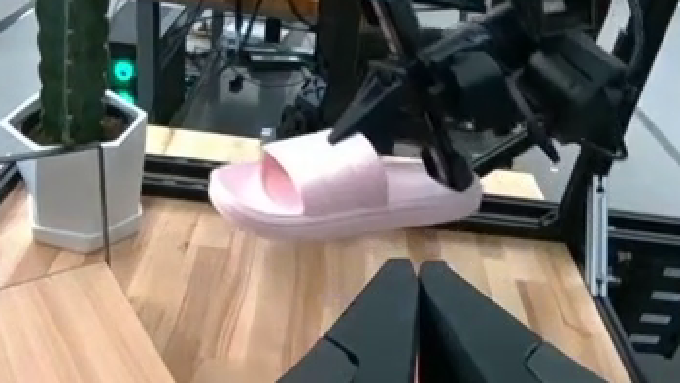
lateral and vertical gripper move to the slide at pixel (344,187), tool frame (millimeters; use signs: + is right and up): (-30, -123)
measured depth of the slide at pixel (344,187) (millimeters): 513
